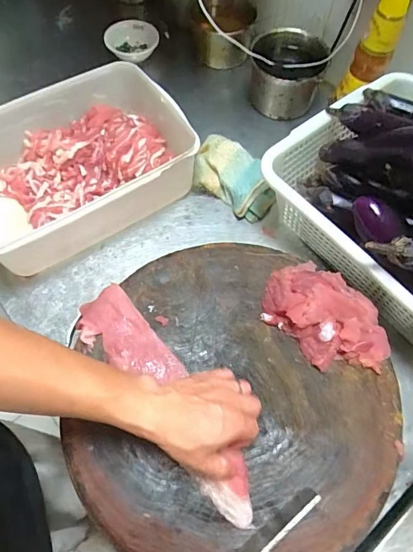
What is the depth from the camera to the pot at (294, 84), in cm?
78.1
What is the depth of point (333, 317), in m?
0.493
